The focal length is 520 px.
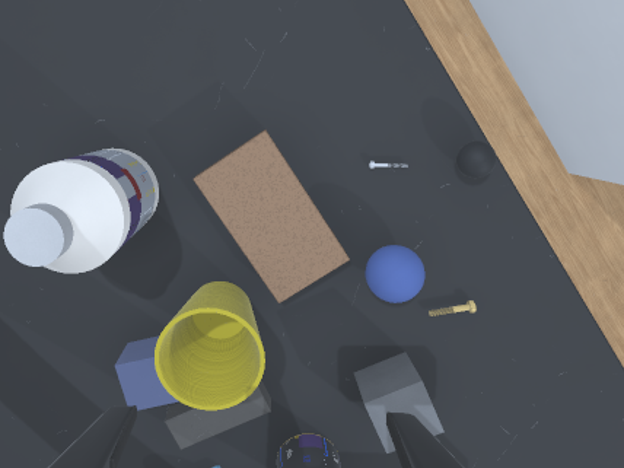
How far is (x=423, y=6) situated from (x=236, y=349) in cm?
93.2

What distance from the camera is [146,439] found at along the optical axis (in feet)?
1.43

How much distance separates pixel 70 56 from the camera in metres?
0.36

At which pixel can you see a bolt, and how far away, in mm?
(385, 165), 394 mm

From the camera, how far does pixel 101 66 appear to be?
1.184ft

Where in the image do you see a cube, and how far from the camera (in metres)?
(142, 375), 0.379 metres

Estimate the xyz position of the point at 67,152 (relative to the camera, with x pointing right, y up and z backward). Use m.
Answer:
(-0.185, 0.062, -0.373)

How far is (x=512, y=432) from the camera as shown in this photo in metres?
0.46

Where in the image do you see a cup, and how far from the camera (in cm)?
(212, 349), 40.0 cm

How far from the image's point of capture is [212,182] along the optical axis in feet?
1.20

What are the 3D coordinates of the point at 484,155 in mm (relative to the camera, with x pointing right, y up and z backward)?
(119, 56, -376)

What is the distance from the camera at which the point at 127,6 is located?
1.158 feet

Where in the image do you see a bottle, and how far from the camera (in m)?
(80,210), 0.265 m

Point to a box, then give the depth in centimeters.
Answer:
[271,216], 37.5 centimeters

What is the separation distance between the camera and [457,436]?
45.9cm

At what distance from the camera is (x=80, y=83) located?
1.189 ft

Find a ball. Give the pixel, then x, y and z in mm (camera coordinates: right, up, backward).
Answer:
(395, 273), at (58, -27, -375)
